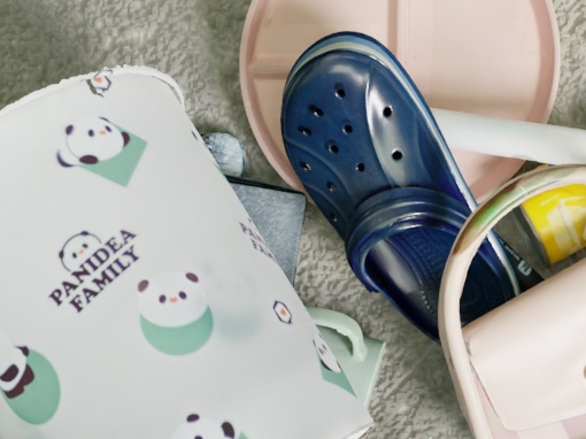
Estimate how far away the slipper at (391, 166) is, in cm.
72.3
